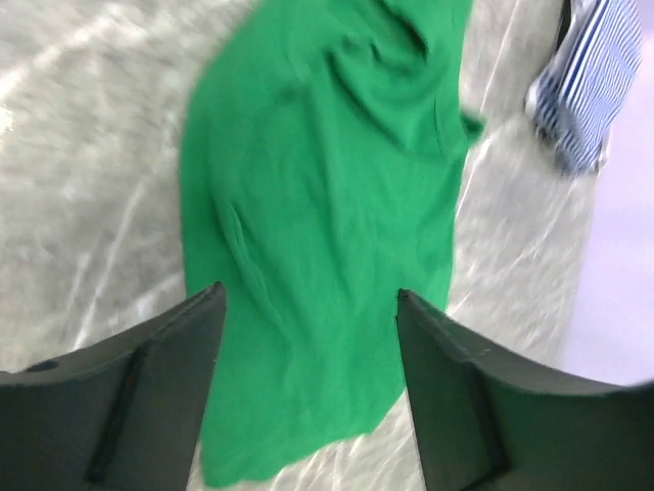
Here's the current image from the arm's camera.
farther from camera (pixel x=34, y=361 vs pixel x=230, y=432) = pixel x=230, y=432
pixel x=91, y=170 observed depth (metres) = 0.217
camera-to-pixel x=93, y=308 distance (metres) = 0.229
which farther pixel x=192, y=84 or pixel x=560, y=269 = pixel x=560, y=269
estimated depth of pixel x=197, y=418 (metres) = 0.119
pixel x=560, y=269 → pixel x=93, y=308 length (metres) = 0.660
